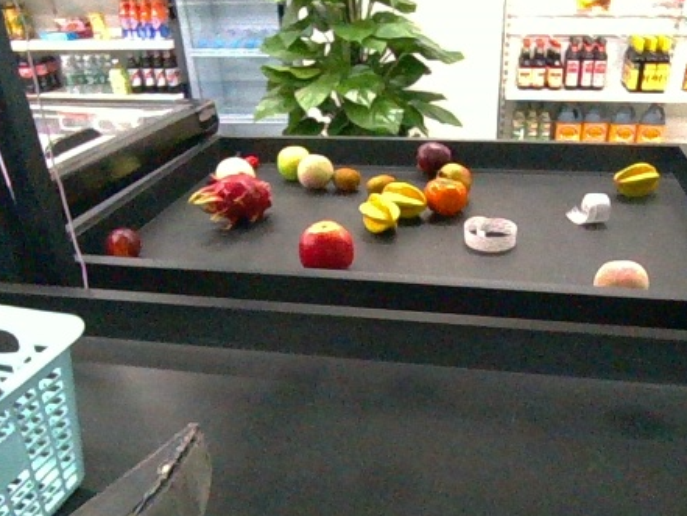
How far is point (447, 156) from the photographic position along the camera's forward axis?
4.716 ft

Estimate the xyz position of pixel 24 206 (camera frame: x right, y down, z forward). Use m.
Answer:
(-0.470, -0.074, 0.964)

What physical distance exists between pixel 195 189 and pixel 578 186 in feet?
2.877

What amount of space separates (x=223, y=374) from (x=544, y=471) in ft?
1.385

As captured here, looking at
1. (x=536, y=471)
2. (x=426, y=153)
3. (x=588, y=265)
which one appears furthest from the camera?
(x=426, y=153)

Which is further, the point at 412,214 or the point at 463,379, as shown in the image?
the point at 412,214

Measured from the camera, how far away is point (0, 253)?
0.989 metres

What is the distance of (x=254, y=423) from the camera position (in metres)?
0.727

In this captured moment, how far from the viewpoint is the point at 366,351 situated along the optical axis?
821 mm

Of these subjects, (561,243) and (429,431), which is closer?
(429,431)

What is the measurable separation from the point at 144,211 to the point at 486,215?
0.697 meters

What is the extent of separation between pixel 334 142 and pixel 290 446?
1.046m

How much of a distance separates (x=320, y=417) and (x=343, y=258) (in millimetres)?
368

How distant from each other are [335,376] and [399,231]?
46.3cm

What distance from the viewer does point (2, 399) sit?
0.507 m

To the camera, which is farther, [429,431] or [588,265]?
[588,265]

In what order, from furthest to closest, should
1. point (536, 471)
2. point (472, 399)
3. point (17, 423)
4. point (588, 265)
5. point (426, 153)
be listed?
point (426, 153)
point (588, 265)
point (472, 399)
point (536, 471)
point (17, 423)

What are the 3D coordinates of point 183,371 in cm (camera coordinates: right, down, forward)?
(-21.1, 15.1, 83.4)

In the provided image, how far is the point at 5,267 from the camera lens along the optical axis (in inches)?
39.29

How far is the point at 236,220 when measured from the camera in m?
1.260

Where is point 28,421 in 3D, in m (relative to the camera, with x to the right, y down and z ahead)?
(-0.271, 0.142, 0.551)

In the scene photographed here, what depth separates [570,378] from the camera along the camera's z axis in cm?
75.8

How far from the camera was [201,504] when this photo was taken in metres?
0.097
